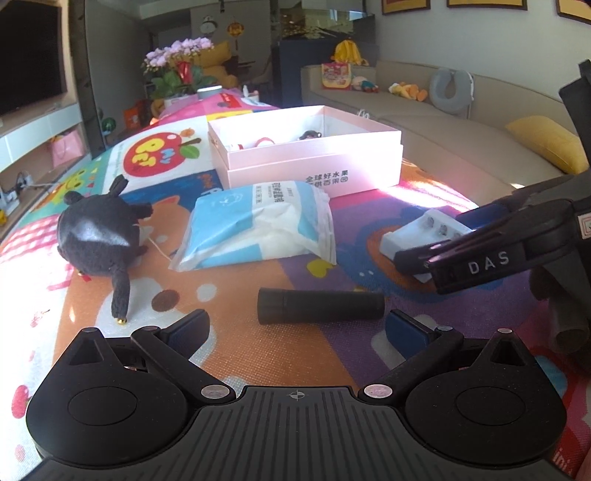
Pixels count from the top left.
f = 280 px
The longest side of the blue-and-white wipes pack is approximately 11.3 centimeters.
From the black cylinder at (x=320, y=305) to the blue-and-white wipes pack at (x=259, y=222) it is 7.2 centimeters.
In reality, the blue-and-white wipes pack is 6.1 centimeters wide.
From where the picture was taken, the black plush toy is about 17.5 centimeters away.
